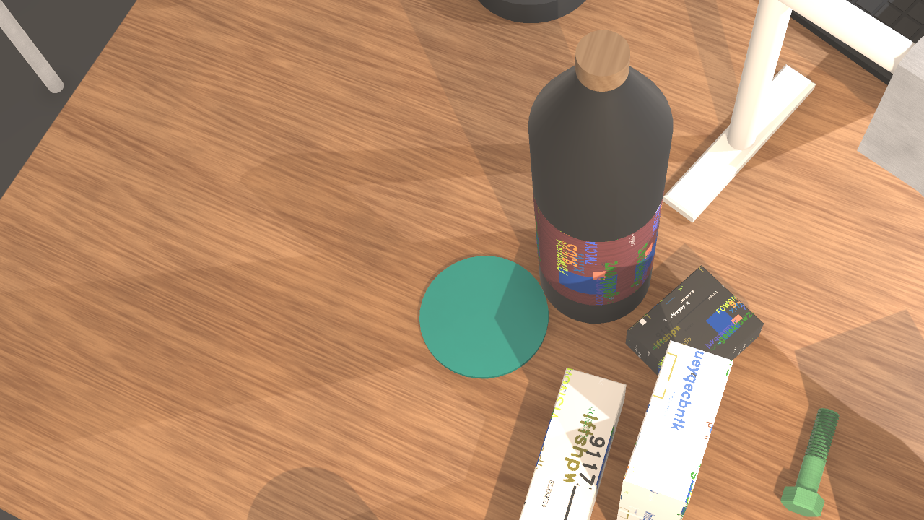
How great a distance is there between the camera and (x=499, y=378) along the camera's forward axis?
35.58 inches

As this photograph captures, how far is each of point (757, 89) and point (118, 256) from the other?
527mm

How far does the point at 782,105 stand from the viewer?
961 mm

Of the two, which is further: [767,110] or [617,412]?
[767,110]

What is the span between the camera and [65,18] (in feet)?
7.307

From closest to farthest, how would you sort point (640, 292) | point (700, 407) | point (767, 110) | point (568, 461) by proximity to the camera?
point (700, 407) < point (568, 461) < point (640, 292) < point (767, 110)

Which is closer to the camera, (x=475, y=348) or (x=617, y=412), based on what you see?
(x=617, y=412)

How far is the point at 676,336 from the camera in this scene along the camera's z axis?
87.2 cm

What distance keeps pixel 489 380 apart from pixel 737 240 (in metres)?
0.226

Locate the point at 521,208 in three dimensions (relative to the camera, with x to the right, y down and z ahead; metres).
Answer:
(0.048, -0.042, 0.959)

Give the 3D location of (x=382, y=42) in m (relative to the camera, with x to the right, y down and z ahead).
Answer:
(-0.069, -0.190, 1.035)

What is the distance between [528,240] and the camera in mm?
947

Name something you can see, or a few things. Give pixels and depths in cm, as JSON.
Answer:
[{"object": "bottle", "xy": [598, 180], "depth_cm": 69.8}, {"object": "coaster", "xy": [484, 317], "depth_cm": 92.0}]

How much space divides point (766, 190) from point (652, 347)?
176 millimetres

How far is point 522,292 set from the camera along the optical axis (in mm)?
926

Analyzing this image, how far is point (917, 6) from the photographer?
986 mm

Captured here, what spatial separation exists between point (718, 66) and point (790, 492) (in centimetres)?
36.7

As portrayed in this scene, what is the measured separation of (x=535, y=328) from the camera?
913 mm
